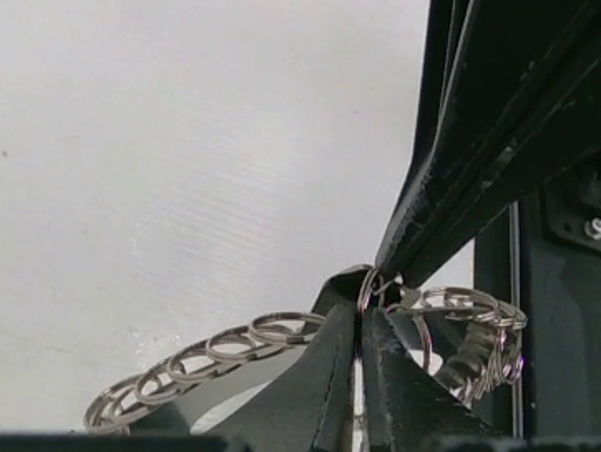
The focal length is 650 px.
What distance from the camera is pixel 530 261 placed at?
1.314 ft

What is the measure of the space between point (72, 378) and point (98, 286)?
45 mm

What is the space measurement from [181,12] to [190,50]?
1.35 inches

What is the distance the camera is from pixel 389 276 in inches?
6.25

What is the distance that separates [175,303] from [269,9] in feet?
0.782

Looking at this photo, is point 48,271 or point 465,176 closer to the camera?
point 465,176

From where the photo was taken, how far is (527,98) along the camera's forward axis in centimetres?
11.8

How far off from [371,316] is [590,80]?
0.064 metres

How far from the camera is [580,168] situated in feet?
1.479

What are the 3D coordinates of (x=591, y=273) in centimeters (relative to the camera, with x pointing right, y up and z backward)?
(19.1, -3.1, -41.0)

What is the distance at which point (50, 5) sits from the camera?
1.303 ft

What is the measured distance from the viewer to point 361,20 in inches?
19.07

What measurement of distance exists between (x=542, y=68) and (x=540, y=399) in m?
0.280

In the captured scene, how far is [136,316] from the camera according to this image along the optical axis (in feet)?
1.005

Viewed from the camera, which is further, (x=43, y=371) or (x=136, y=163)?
(x=136, y=163)

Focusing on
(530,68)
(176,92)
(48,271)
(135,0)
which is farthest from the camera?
(135,0)

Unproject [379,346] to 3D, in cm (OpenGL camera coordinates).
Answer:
(1.4, -2.2, -11.6)

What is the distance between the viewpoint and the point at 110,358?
0.292 meters

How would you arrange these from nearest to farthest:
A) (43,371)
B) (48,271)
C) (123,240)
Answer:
1. (43,371)
2. (48,271)
3. (123,240)

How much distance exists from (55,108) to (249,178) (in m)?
0.107

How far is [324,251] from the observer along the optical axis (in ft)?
1.179

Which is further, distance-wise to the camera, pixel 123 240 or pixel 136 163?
pixel 136 163

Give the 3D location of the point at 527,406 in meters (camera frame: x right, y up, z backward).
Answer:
(0.125, -0.099, -0.346)
